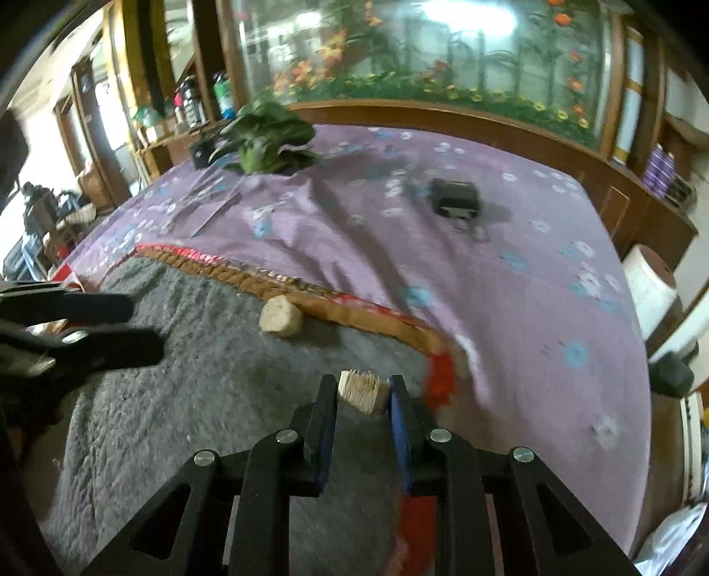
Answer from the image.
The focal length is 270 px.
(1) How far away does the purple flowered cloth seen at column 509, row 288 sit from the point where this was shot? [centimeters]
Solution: 18.5
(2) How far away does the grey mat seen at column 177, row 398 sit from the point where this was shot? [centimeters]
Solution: 14.3
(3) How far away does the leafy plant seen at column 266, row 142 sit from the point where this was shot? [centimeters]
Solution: 27.4
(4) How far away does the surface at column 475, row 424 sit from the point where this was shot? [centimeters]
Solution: 12.5
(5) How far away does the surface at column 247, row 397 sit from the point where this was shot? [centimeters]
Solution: 14.3
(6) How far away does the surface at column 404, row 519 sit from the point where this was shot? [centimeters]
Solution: 9.8
